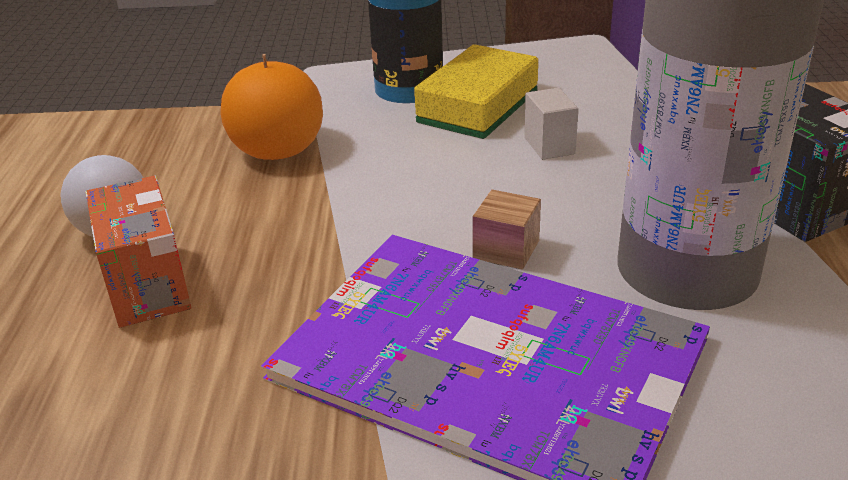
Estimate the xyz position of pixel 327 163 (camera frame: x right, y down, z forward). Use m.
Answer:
(-0.075, -0.059, 0.687)

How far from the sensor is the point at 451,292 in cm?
53.3

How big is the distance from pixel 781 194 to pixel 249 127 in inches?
14.77

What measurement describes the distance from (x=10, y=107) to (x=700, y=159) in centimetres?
281.9

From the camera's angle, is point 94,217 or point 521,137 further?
point 521,137

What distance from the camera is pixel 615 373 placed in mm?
471

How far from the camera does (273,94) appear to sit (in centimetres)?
64.9

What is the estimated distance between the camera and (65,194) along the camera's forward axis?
1.914 ft

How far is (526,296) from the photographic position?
0.527 meters

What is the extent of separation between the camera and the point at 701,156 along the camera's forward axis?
0.470 m

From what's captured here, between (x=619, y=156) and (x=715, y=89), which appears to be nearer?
(x=715, y=89)

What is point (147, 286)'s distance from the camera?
0.525m

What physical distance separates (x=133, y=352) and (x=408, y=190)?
0.232 meters

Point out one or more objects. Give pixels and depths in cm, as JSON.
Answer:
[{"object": "book", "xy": [495, 364], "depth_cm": 48.0}, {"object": "block", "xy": [551, 123], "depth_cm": 66.3}]

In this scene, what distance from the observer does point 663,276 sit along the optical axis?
1.713ft

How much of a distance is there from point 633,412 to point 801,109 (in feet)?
0.856

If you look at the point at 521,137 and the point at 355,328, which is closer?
the point at 355,328

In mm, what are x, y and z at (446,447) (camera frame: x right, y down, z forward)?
(11, 104, 444)
